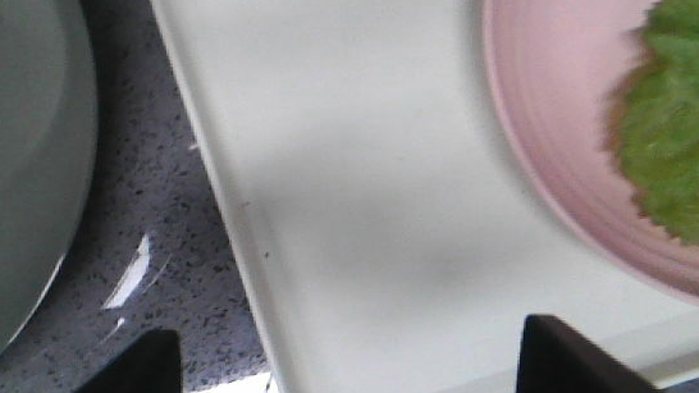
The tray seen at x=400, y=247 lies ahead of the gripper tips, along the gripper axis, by 12.0 cm.
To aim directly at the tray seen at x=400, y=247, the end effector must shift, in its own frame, down.
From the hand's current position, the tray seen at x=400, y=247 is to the right.
